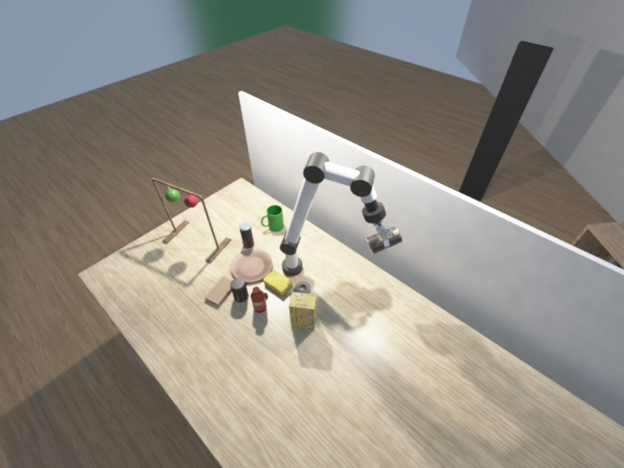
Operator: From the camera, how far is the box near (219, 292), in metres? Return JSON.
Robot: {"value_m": 1.42}
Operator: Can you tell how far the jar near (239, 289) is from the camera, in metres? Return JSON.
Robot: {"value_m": 1.34}
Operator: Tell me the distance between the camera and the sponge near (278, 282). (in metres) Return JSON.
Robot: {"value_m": 1.43}
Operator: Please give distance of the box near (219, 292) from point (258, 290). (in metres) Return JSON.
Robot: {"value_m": 0.22}
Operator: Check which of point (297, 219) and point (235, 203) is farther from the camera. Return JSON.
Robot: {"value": "point (235, 203)"}
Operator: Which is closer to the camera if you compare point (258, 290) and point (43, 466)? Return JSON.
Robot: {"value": "point (258, 290)"}
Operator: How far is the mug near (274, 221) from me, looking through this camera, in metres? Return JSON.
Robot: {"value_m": 1.63}
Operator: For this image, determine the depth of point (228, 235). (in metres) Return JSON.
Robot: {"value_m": 1.67}
